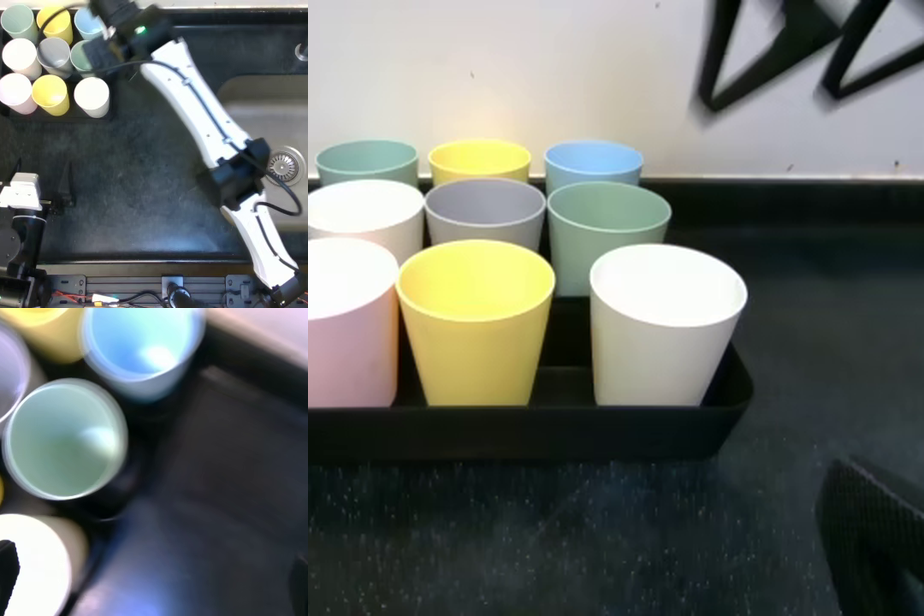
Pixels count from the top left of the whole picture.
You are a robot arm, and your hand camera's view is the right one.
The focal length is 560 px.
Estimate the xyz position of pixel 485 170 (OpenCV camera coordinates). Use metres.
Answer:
(-0.103, -0.108, 0.424)

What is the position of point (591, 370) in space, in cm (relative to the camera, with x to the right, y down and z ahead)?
(-1.7, 3.8, 34.4)

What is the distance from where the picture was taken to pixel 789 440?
1.064 feet

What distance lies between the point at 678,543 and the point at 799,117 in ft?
1.27

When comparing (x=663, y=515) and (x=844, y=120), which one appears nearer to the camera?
(x=663, y=515)

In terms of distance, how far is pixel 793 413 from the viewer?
0.34 metres

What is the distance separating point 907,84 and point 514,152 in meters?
0.34

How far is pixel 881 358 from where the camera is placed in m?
0.40

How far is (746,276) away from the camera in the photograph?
1.579 ft

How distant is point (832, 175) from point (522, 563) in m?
0.45

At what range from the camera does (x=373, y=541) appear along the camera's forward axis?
233 mm

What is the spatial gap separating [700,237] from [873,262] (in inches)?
5.99

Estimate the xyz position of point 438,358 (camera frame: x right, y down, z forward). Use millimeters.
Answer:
(-82, 23, 248)

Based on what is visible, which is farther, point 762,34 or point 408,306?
point 762,34

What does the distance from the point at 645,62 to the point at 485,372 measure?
12.28 inches

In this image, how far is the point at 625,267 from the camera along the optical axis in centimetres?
29.7

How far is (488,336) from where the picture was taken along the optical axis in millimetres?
240

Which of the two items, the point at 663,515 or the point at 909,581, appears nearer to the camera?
the point at 909,581

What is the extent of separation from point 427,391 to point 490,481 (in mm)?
56

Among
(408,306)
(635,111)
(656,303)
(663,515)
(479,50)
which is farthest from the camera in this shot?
(635,111)

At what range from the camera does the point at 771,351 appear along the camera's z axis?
0.40 meters

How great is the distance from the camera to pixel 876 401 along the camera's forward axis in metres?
0.36

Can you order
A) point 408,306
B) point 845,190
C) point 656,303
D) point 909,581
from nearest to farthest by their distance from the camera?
1. point 909,581
2. point 408,306
3. point 656,303
4. point 845,190
